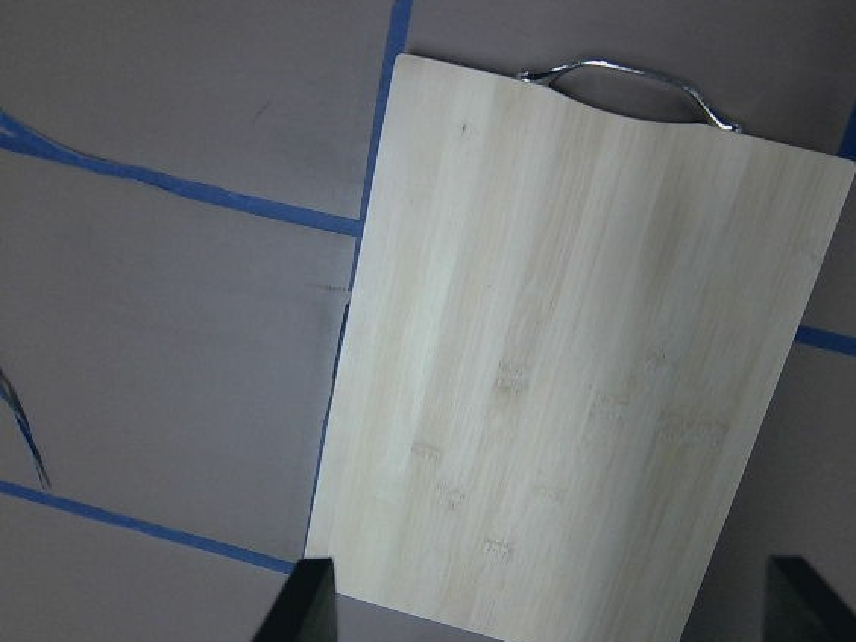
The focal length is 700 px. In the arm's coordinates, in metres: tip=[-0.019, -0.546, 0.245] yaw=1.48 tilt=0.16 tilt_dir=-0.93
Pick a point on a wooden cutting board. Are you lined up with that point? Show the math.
Wooden cutting board: pixel (582, 290)
Where the gripper would land: (566, 332)
Gap right in the image ≈ 0.009 m
Gap up in the image ≈ 0.024 m
Image right, in the arm's axes = (cos(yaw), sin(yaw)) = (cos(1.48), sin(1.48)) = (0.091, 0.996)
Image up, in the arm's axes = (-sin(yaw), cos(yaw)) = (-0.996, 0.091)
Move = gap right * image right + gap up * image up = 0.009 * (0.091, 0.996) + 0.024 * (-0.996, 0.091) = (-0.023, 0.011) m
New position = tip + move = (-0.019, -0.546) + (-0.023, 0.011) = (-0.042, -0.535) m
Length of the move = sqrt((-0.023)^2 + 0.011^2) = 0.025 m
Lined up (within 0.02 m)? 0.025 >= 0.02, so no
